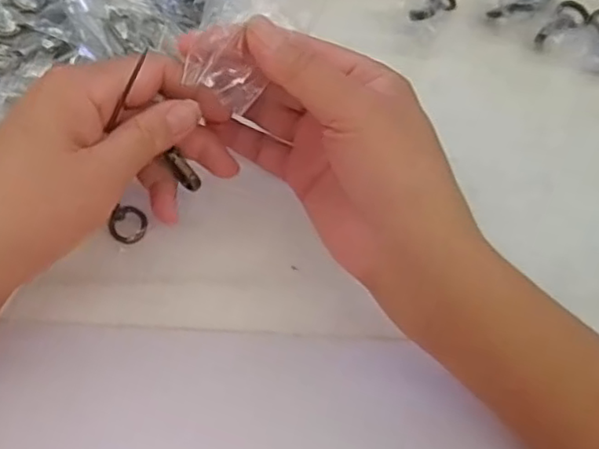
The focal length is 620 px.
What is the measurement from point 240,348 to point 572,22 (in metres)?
0.298

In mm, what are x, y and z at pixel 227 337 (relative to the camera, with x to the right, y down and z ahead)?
(-43, 64, 353)

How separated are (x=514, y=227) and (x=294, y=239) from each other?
134 mm

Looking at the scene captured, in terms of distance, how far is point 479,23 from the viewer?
0.433 metres

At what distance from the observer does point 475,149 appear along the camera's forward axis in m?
0.412

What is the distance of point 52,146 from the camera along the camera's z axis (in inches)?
10.10

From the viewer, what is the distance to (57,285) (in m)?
0.336

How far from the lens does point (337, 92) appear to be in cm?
28.7

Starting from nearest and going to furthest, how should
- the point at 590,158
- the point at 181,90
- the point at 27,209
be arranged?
the point at 27,209 < the point at 181,90 < the point at 590,158

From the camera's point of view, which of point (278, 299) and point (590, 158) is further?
point (590, 158)

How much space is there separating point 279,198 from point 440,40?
0.161m

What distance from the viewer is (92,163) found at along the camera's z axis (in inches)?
10.70

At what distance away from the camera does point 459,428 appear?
0.335 m

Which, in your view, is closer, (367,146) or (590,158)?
(367,146)

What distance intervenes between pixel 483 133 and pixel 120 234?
0.238 m

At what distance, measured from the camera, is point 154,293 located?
35.0 cm

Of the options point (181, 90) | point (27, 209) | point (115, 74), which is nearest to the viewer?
point (27, 209)

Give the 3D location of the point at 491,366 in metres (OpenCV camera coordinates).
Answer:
(0.083, 0.063, 0.295)

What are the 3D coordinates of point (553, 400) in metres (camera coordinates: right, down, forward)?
(0.108, 0.076, 0.294)

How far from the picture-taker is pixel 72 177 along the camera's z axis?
10.41 inches

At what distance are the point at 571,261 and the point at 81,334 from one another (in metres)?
0.293
